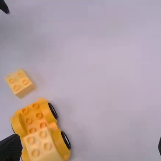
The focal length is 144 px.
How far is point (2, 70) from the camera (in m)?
0.264
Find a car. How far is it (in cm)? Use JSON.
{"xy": [31, 120], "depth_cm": 20.3}
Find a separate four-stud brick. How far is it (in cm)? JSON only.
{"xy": [19, 83], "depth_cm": 23.0}
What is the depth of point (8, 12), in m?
0.179
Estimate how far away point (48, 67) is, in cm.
26.5
